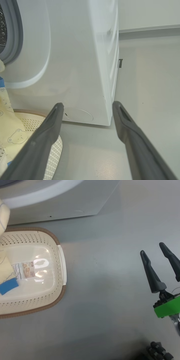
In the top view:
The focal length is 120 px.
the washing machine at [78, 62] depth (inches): 9.3
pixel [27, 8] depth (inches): 7.8
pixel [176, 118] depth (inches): 16.7
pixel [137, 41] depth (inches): 30.0
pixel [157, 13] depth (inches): 24.9
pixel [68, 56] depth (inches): 9.1
